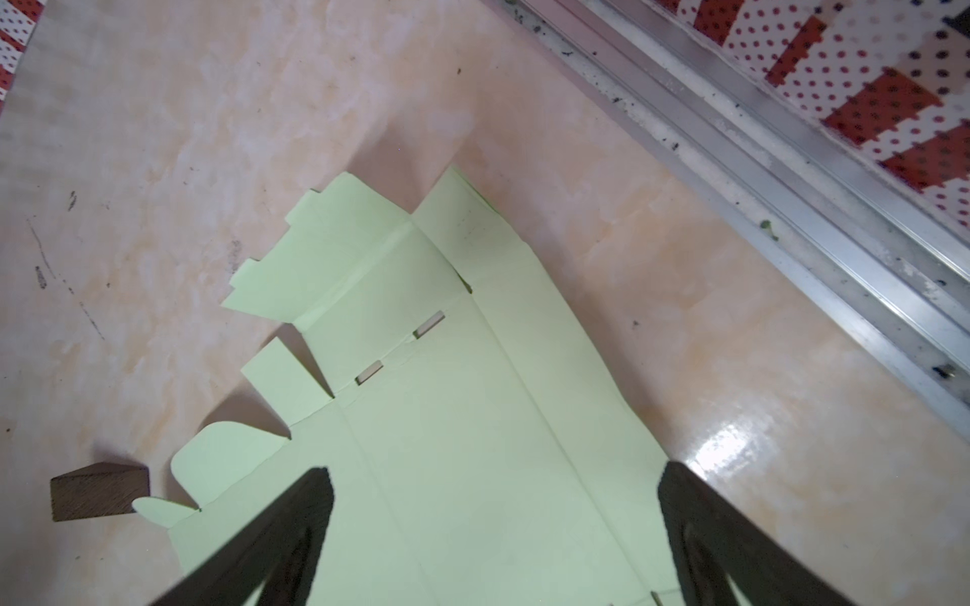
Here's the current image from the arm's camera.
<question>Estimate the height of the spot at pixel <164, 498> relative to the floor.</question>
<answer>approximately 0.0 cm</answer>
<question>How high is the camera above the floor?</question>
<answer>approximately 15.8 cm</answer>
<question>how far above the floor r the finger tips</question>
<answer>approximately 6.9 cm</answer>
